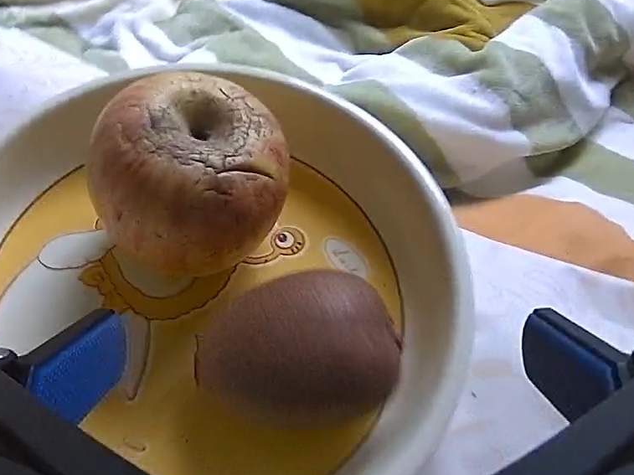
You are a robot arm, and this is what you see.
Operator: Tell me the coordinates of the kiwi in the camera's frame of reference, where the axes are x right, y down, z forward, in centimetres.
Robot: (-0.4, 5.1, 16.9)
